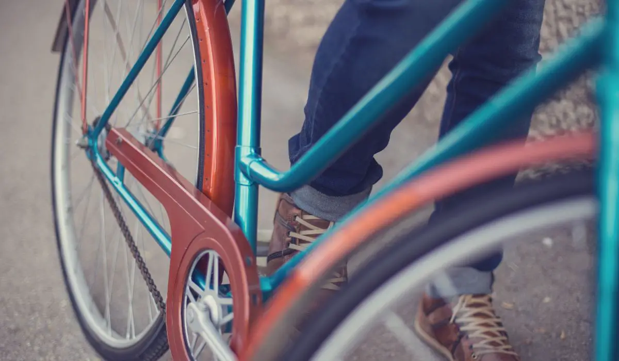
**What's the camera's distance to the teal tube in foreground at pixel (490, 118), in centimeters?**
82.2

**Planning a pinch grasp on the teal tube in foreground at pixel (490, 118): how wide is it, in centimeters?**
3.0

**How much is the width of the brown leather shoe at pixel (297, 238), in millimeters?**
114

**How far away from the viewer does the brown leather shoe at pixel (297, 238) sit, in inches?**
48.4

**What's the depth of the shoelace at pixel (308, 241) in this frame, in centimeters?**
121.9

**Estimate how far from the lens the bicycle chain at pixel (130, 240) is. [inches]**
53.4

